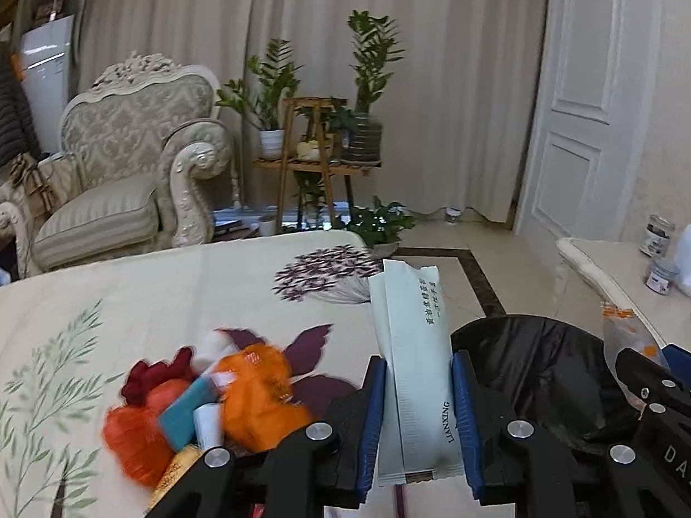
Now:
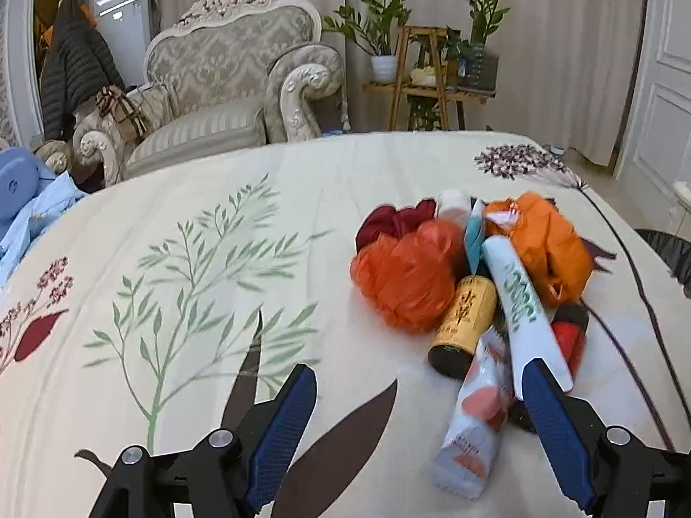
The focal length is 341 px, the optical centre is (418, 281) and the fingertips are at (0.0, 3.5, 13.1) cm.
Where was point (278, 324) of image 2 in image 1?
[76, 464]
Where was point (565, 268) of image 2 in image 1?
[264, 441]
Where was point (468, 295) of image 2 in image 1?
[175, 466]
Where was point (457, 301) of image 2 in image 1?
[168, 469]
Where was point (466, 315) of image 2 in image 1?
[166, 485]
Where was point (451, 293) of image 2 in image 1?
[164, 461]
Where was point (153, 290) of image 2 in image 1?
[12, 417]
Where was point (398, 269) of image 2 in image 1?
[118, 440]
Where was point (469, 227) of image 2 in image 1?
[187, 392]
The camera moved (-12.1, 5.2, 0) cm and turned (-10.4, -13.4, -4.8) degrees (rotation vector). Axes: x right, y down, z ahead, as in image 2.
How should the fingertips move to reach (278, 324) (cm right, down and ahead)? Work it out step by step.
Match in image 1: (76, 464)
Lens distortion: too large to triangulate
Depth ~ 17.2 cm
Right of the camera ~ -7.5 cm
Down from the camera ~ 2.3 cm
From the fingertips = (right, down, depth) - fingertips = (-7.5, 2.3, 17.2) - (0.0, 3.5, 13.1) = (-7.5, -1.2, 4.1) cm
If I closed now, would that point be between the fingertips? no
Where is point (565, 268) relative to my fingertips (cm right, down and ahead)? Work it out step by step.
Match in image 1: (264, 441)
Lens distortion: too large to triangulate
Depth ~ 16.7 cm
Right of the camera ~ 7.7 cm
Down from the camera ~ -0.7 cm
From the fingertips = (right, down, depth) - fingertips = (7.7, -0.7, 16.7) - (0.0, 3.5, 13.1) = (7.7, -4.2, 3.6) cm
If I closed now, would that point be between the fingertips? no
